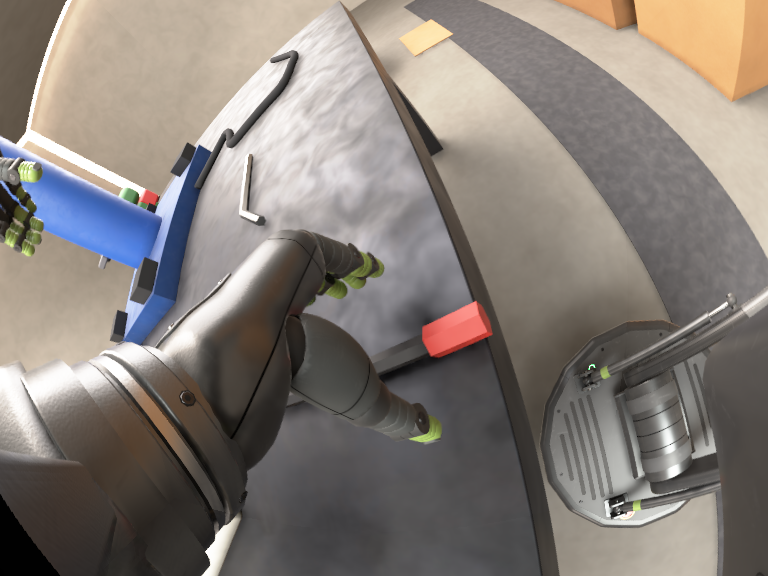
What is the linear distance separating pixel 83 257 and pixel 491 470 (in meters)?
6.993

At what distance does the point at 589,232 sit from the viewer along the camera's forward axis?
91.2cm

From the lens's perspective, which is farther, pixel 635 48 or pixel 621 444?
pixel 635 48

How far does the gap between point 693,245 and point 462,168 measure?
3.362 ft

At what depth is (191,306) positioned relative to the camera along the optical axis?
0.515 meters

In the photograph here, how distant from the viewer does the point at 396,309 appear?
9.59 inches

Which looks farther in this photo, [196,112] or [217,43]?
[196,112]

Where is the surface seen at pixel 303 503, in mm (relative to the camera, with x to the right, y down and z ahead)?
(-75, 200, 233)

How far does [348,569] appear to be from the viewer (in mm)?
185

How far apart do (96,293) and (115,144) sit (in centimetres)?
304.3

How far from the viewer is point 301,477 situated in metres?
0.244

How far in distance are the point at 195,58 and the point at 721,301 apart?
20.988 ft

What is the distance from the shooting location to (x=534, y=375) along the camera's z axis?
0.895m

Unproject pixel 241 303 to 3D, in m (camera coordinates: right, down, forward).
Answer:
(-0.042, 0.005, 0.085)

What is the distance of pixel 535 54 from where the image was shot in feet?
4.094

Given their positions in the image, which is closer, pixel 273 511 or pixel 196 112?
pixel 273 511

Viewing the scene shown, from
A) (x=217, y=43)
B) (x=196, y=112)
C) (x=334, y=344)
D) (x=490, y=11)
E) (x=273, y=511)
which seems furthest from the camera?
(x=196, y=112)

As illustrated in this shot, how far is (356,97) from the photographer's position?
400mm

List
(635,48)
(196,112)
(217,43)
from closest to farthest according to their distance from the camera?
(635,48), (217,43), (196,112)

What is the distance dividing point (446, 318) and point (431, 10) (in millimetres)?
3239

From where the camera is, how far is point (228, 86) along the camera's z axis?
13.614ft

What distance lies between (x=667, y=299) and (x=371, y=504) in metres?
1.029

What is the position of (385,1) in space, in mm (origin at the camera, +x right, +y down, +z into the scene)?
(20, -3776, 2854)
